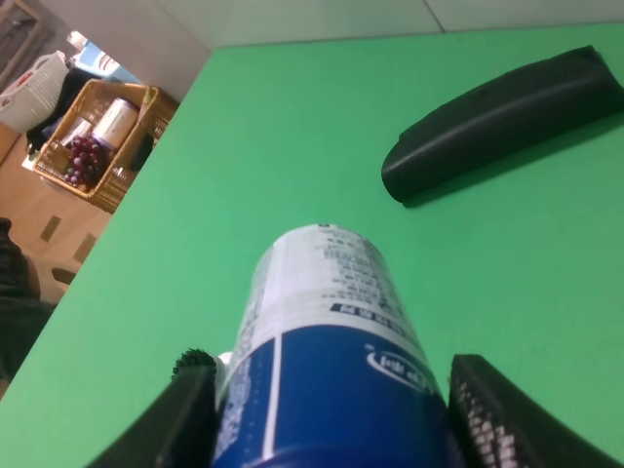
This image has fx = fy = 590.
Prompt: Judging by depth only, is pixel <78, 74> nearer to the viewer than pixel <248, 213>?
Response: no

Prompt: camera to pixel <8, 185> distance pls
Response: 2.89 metres

Prompt: Along the viewing direction, how far away is pixel <64, 253>?
Response: 2.27 metres

